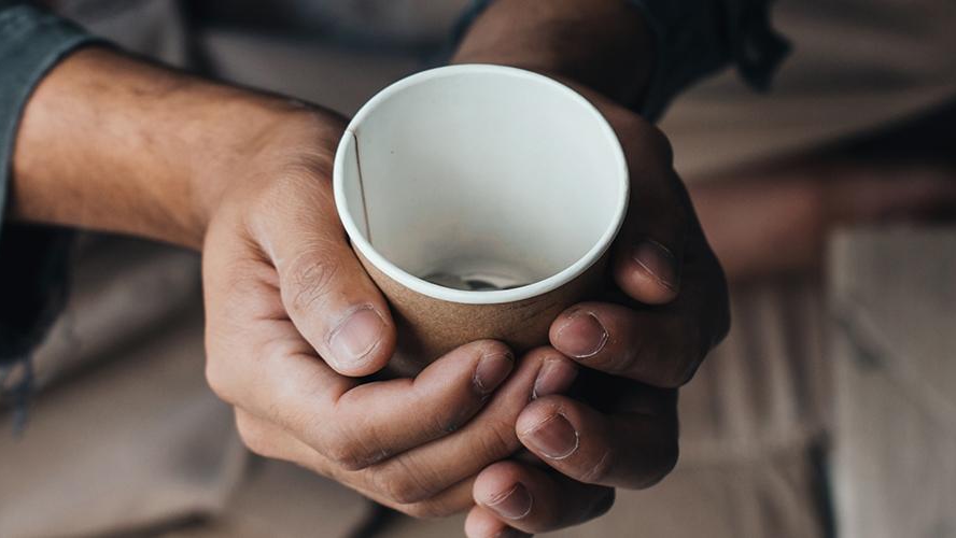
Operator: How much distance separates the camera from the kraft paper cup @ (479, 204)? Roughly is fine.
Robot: 20 inches from the camera.
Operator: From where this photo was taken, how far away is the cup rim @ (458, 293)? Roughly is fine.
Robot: Somewhere near 17 inches.
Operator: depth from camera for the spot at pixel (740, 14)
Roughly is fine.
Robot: It's 26 inches away.
